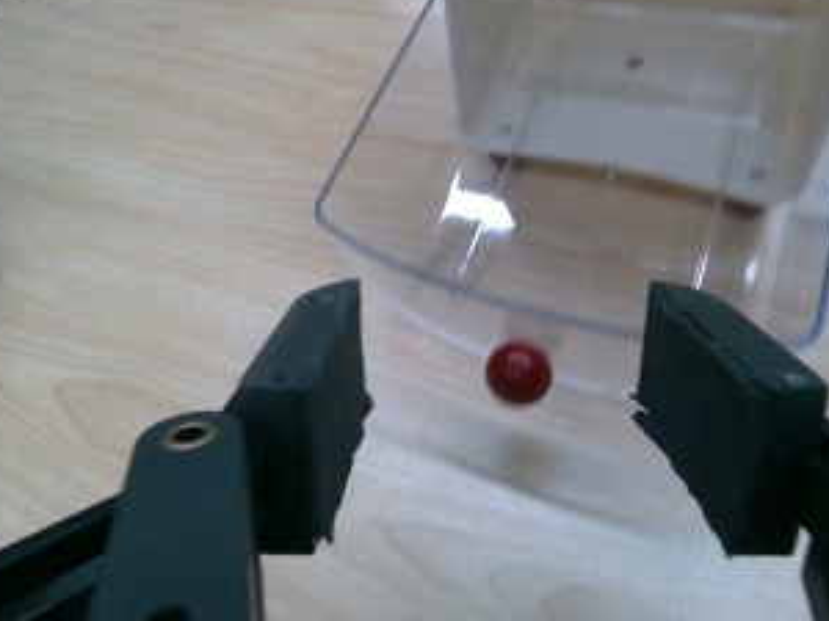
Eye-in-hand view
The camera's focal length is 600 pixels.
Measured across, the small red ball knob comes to 0.6 inches.
